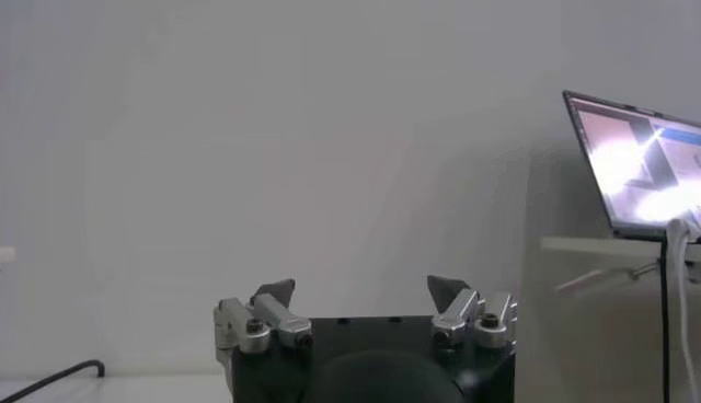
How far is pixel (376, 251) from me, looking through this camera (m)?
0.573 m
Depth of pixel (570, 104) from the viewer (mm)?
590 mm
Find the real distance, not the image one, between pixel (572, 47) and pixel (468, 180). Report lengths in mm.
358 mm
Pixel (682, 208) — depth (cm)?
58.7 cm
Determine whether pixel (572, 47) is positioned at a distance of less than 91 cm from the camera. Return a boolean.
True
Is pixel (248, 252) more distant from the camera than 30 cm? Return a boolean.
True
